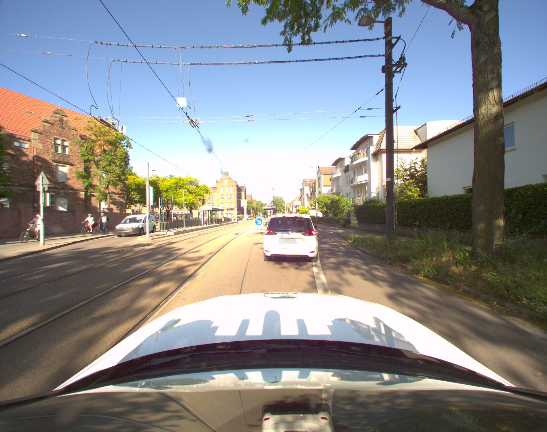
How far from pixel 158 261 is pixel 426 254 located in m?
8.54

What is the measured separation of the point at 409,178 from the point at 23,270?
24.1 m

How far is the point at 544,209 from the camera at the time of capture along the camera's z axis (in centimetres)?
605

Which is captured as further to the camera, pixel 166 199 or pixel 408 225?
pixel 166 199

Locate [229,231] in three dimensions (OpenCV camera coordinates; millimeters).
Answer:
(-4841, 1703, 20556)

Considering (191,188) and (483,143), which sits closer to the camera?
(483,143)

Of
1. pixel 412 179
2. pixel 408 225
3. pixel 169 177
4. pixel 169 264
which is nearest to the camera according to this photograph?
pixel 169 264

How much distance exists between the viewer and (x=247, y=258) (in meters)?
7.50

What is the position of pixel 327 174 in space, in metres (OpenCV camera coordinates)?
(12.14, -9.54, 49.71)

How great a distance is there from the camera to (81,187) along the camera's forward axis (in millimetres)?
32569

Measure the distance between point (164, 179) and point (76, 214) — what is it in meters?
41.8

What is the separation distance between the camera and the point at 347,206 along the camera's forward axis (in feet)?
98.9

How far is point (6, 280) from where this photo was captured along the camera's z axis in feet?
17.7

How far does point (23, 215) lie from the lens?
50.1 feet

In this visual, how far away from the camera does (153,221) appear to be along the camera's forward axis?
65.5 feet

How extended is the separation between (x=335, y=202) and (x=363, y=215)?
37.7 ft

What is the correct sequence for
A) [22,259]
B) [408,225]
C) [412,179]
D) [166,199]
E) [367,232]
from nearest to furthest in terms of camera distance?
[22,259]
[408,225]
[367,232]
[412,179]
[166,199]

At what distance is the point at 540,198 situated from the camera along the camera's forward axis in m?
6.16

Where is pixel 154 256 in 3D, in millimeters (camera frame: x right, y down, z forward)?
(-4987, 1673, 8333)

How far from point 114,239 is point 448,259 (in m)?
18.7

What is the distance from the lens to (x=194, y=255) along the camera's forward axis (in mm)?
8364

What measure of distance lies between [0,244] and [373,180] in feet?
101

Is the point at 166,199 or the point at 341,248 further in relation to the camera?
the point at 166,199
